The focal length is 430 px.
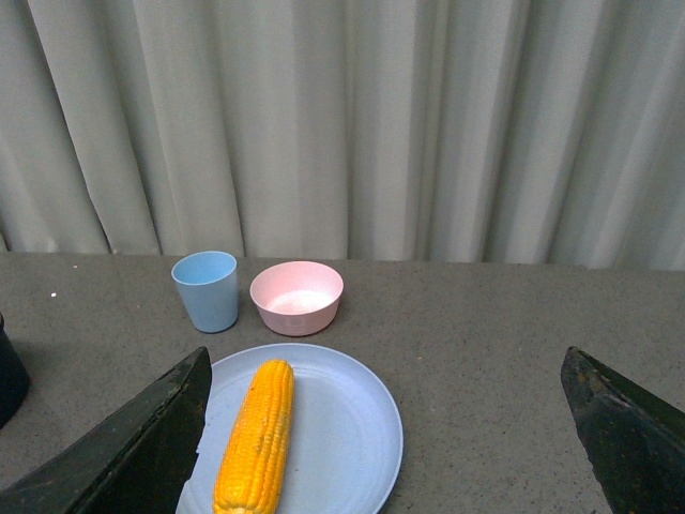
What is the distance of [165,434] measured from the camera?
78 millimetres

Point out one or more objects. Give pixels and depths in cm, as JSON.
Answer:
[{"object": "corn", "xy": [258, 438], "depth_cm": 34.8}]

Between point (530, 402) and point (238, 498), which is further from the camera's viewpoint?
point (530, 402)

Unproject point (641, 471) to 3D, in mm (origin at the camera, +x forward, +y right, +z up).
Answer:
(76, 54, -38)

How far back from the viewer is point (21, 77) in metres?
0.569

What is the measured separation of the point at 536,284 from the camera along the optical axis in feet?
2.083

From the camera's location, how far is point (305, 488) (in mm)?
354

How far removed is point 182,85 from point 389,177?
0.309 meters

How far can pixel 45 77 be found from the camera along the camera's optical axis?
58.0 cm

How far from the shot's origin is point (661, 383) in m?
0.462

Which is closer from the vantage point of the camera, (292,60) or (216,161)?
(292,60)

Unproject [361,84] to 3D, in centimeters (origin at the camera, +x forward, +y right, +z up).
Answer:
(58.9, 2.5, 24.7)

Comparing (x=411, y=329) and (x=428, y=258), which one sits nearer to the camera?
(x=411, y=329)

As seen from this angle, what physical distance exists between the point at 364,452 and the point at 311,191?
1.250 ft

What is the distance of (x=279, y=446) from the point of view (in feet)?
1.166

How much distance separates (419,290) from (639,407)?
549 mm

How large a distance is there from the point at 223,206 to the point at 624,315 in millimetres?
592

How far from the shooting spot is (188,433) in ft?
0.286
